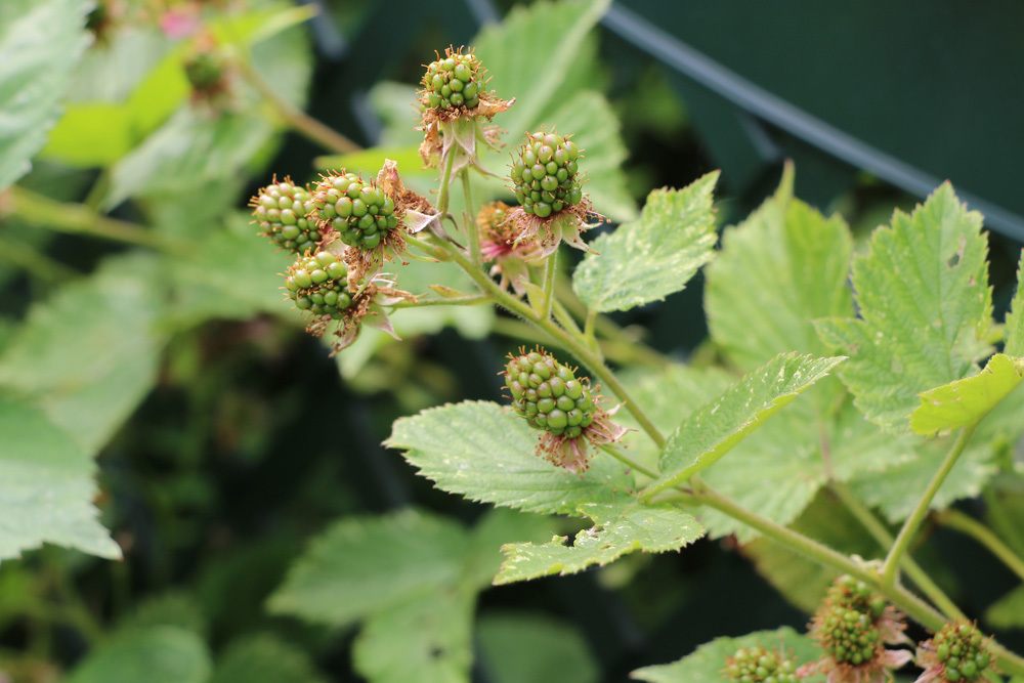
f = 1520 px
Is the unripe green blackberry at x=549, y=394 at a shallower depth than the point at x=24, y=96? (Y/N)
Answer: Y.
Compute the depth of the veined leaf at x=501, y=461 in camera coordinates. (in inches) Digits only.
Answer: 9.9
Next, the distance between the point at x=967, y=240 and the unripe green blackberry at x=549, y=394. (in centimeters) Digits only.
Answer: 8.1
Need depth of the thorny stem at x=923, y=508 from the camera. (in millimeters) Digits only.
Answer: 253
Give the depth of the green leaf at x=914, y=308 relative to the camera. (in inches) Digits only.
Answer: 10.4
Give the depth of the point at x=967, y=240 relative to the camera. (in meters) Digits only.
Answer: 0.261
